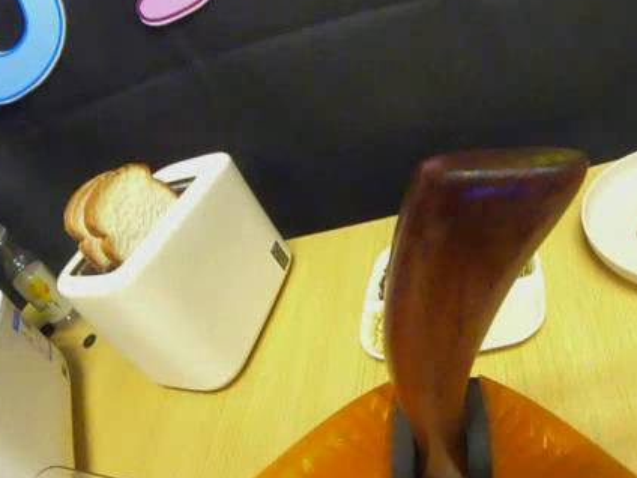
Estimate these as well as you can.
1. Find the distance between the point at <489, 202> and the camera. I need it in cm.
7.0 centimetres
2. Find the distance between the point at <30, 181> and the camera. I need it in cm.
74.9 centimetres
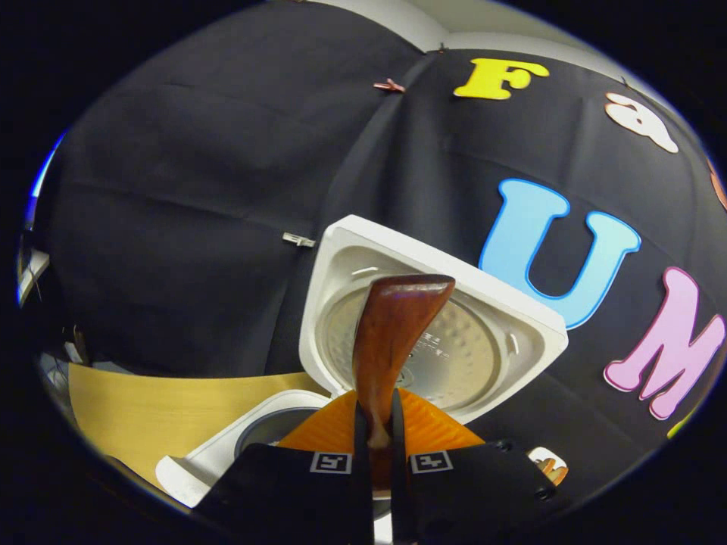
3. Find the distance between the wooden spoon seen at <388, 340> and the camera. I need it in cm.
8.9 centimetres
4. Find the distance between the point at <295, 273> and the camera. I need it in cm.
83.8 centimetres
